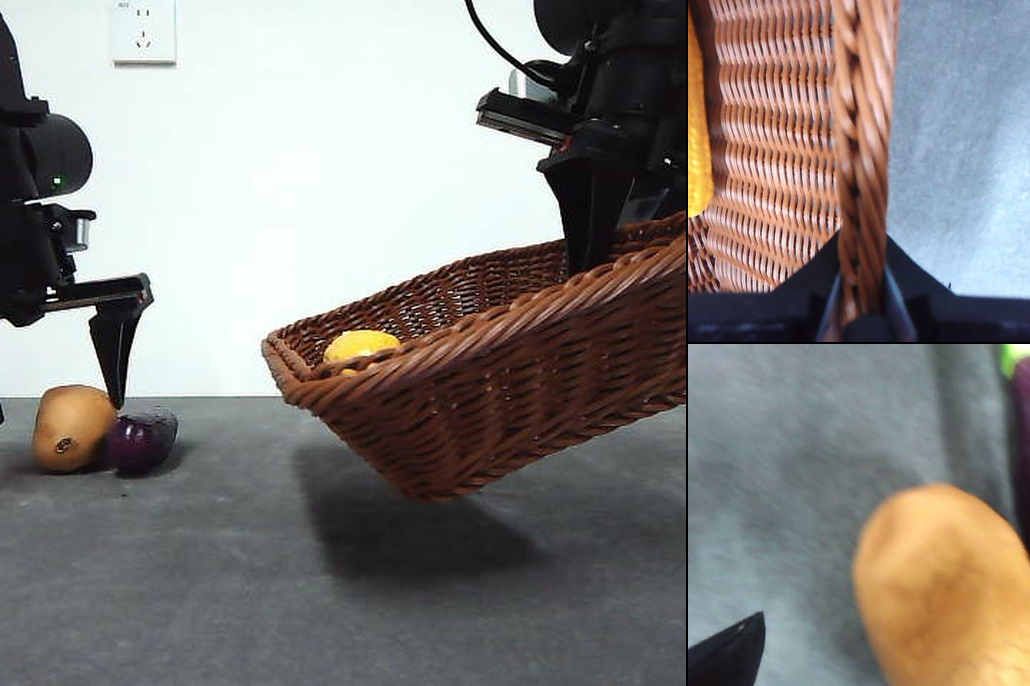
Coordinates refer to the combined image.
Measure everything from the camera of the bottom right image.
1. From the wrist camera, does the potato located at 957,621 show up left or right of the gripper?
right
